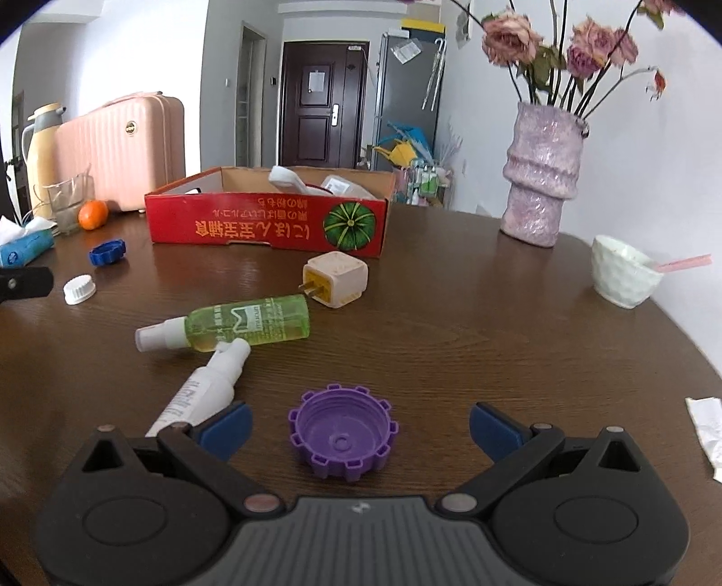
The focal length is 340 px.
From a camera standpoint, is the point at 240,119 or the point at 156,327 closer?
the point at 156,327

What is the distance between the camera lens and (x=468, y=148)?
1.59m

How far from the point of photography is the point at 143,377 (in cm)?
19.2

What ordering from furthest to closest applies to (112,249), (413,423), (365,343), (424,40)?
(424,40), (112,249), (365,343), (413,423)

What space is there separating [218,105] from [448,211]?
291.1cm

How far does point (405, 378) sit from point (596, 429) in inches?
5.63

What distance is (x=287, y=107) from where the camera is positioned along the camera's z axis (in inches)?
150.91

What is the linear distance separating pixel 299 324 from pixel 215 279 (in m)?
0.14

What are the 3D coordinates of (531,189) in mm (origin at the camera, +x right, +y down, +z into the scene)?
(267, -217, 452)

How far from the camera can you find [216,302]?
27.7cm

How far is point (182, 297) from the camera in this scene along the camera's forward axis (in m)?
0.28

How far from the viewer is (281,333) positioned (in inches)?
8.82

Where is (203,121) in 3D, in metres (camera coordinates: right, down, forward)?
(-1.327, -1.703, 2.194)

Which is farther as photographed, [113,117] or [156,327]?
[113,117]

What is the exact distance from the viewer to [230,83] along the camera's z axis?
244.2 centimetres

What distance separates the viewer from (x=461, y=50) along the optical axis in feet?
5.21

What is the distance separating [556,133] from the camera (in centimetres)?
38.2

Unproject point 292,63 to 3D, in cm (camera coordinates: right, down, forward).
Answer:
(-94.9, -355.3, 344.2)

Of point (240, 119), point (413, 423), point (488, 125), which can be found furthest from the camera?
point (240, 119)

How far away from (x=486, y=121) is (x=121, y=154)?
4.849 feet

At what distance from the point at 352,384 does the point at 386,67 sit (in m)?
3.03

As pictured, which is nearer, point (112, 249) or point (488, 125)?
point (112, 249)

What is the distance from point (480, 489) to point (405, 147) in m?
2.68
